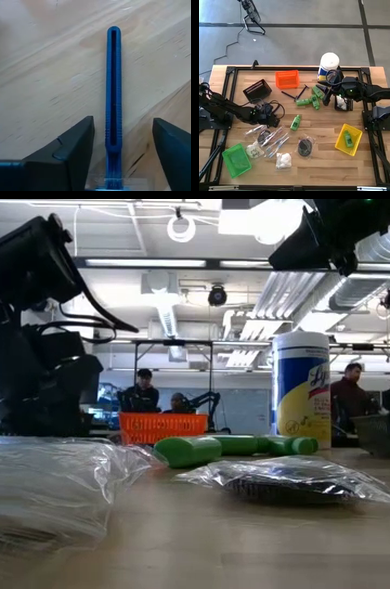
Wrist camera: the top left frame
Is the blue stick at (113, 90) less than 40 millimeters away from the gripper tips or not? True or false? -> True
